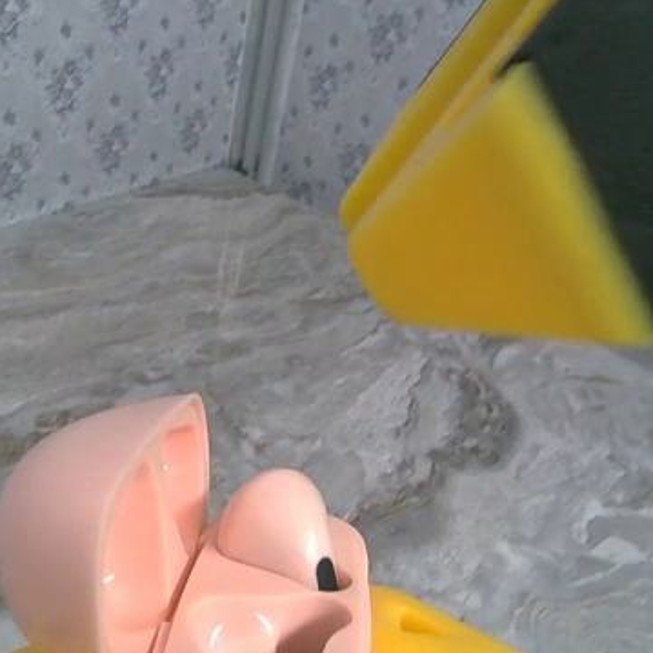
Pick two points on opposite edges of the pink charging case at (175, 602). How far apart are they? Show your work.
Real span ≈ 3.7 cm
Edges: (8, 602), (368, 602)
Span in pixels = 368 - 8 = 360 px
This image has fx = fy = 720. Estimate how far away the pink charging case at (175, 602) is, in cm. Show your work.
Distance from the camera = focal length × real span / span in pixels = 720 × 3.7 / 360 = 7.4 cm
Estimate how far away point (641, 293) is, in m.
0.078
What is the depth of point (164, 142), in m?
0.751
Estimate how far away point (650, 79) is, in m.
0.069
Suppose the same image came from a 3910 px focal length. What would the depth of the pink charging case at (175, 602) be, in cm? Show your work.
Distance from the camera = focal length × real span / span in pixels = 3910 × 3.7 / 360 = 40.2 cm
